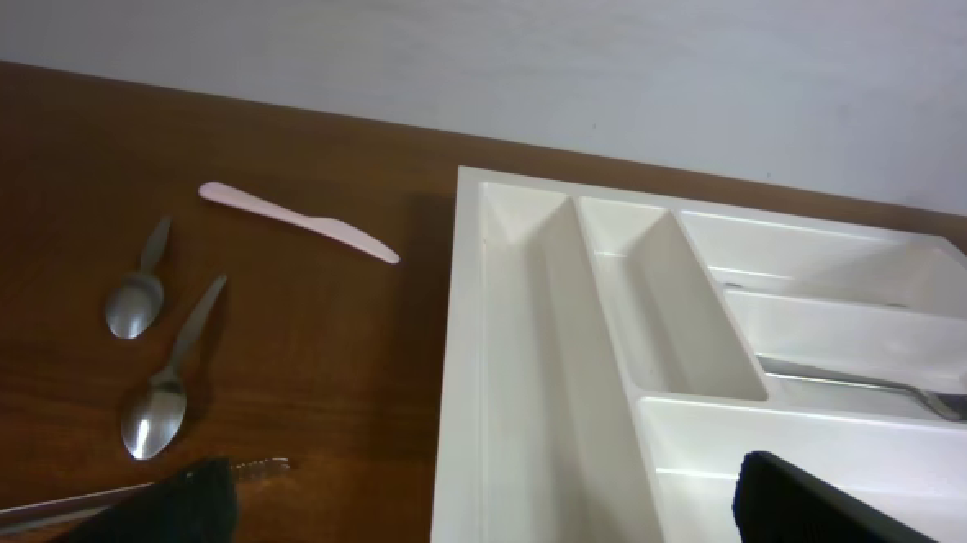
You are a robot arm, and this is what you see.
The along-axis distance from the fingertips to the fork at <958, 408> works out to 228 mm.
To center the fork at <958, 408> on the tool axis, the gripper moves 330 mm right and 162 mm down.
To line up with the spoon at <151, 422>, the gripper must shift left.
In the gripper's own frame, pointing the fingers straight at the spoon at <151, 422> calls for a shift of 161 mm left and 92 mm down.
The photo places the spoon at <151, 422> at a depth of 250 mm.
